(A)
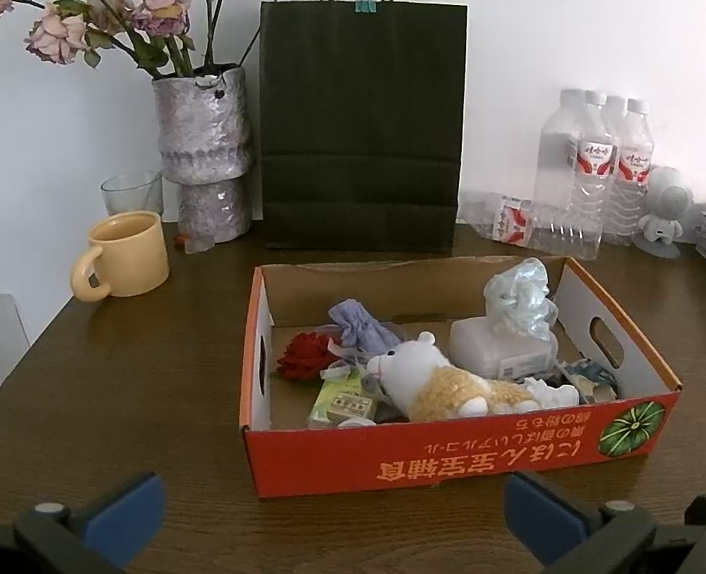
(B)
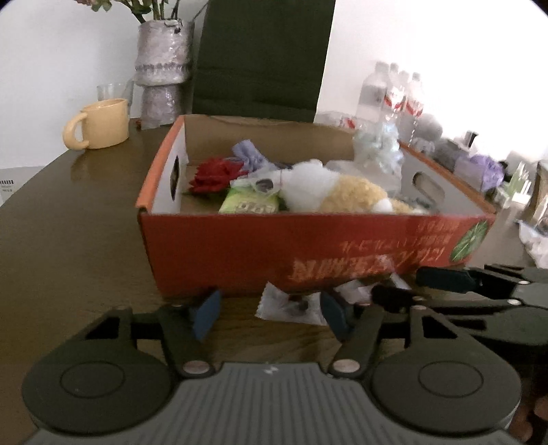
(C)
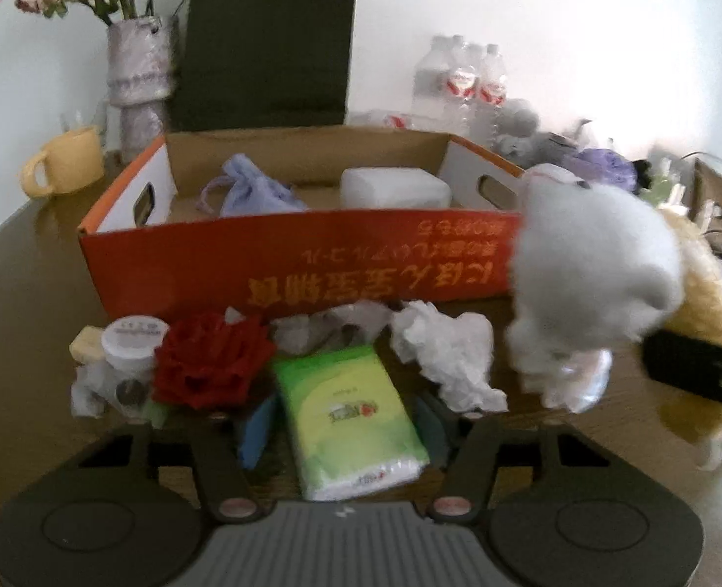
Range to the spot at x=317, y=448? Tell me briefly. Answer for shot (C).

About 12.3 cm.

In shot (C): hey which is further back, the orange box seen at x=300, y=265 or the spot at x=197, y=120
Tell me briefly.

The spot at x=197, y=120 is the more distant one.

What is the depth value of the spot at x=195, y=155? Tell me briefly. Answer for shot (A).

67.0 cm.

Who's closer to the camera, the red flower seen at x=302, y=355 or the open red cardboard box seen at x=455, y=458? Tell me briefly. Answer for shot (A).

Should be the open red cardboard box.

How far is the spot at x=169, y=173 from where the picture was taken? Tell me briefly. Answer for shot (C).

33.6 cm or so.

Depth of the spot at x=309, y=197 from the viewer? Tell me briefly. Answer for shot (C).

Somewhere near 37.3 cm.

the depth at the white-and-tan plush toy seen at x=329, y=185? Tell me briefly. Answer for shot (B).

Somewhere near 18.7 cm.

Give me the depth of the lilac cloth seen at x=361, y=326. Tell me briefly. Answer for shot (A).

The camera is 50.3 cm from the lilac cloth seen at x=361, y=326.

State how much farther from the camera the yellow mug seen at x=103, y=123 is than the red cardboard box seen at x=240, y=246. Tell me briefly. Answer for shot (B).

The yellow mug seen at x=103, y=123 sits 20.0 cm further back.

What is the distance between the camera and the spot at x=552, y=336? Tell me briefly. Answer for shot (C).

About 9.4 cm.

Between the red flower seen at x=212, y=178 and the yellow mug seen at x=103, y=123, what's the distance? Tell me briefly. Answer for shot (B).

They're about 28.4 cm apart.

